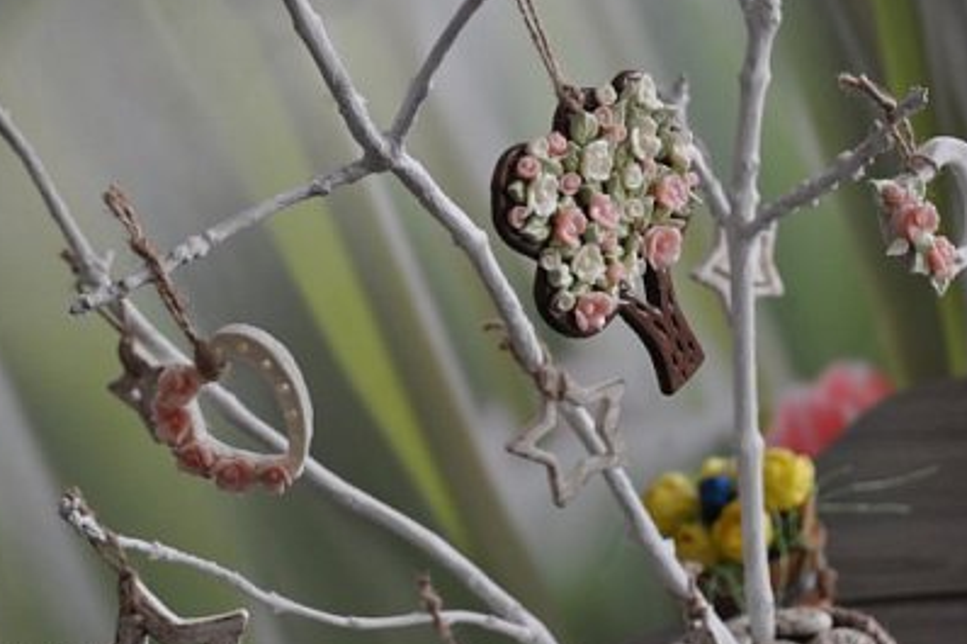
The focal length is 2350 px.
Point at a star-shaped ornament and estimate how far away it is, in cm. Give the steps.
Location: (591, 460)
Opposite edges: (547, 475), (620, 382)
Apparent size = sqrt((620 - 547)**2 + (475 - 382)**2) = 118 px
Physical size ~ 3.0 cm
Depth = focal length * physical size / apparent size = 2350 * 3.0 / 118 = 59.7 cm
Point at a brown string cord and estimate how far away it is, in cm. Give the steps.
Location: (161, 280)
Opposite edges: (110, 188), (215, 377)
Apparent size = sqrt((215 - 110)**2 + (377 - 188)**2) = 216 px
Physical size ~ 5.0 cm
Depth = focal length * physical size / apparent size = 2350 * 5.0 / 216 = 54.4 cm
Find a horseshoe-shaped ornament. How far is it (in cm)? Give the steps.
Location: (190, 421)
Opposite edges: (127, 375), (309, 438)
Apparent size = sqrt((309 - 127)**2 + (438 - 375)**2) = 193 px
Physical size ~ 4.6 cm
Depth = focal length * physical size / apparent size = 2350 * 4.6 / 193 = 56.0 cm
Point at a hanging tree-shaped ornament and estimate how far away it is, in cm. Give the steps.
Location: (606, 217)
Opposite edges: (547, 61), (664, 392)
Apparent size = sqrt((664 - 547)**2 + (392 - 61)**2) = 351 px
Physical size ~ 9.0 cm
Depth = focal length * physical size / apparent size = 2350 * 9.0 / 351 = 60.3 cm
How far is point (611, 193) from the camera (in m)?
0.605
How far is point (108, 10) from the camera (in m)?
0.693
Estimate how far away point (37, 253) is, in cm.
67.3
